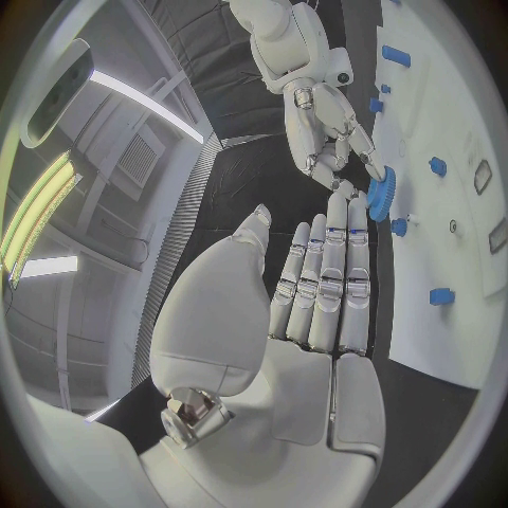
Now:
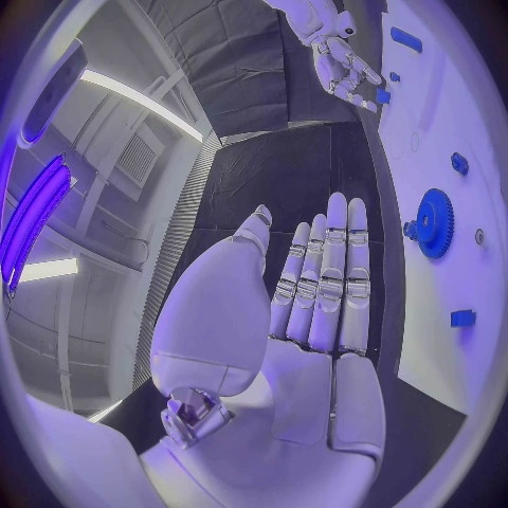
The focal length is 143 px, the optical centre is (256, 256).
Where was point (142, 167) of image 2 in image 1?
[143, 167]
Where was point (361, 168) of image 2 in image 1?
[358, 172]
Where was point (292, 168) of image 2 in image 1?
[291, 171]
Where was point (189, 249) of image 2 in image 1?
[190, 249]
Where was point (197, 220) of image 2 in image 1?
[197, 221]
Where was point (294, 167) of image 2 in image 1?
[293, 170]
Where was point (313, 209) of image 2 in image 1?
[313, 209]
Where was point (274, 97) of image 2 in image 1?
[274, 102]
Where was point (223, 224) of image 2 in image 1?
[224, 225]
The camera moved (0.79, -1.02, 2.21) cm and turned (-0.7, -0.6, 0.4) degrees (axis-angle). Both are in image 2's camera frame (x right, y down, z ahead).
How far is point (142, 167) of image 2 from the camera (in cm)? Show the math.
Same point in image 1: (143, 167)
Lens distortion: too large to triangulate
Estimated depth ≈ 136.8 cm
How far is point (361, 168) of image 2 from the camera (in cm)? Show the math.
Same point in image 1: (358, 172)
Lens distortion: too large to triangulate
Estimated depth ≈ 66.9 cm
